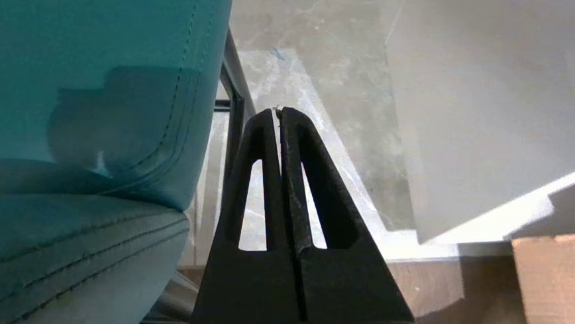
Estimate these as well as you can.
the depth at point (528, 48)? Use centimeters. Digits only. 43.2
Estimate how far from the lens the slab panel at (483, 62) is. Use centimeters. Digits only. 51.7
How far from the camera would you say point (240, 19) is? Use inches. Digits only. 34.6
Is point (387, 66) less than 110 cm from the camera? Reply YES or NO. YES
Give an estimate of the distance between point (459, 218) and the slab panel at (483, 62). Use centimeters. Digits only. 20.6
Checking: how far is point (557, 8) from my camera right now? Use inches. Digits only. 15.2
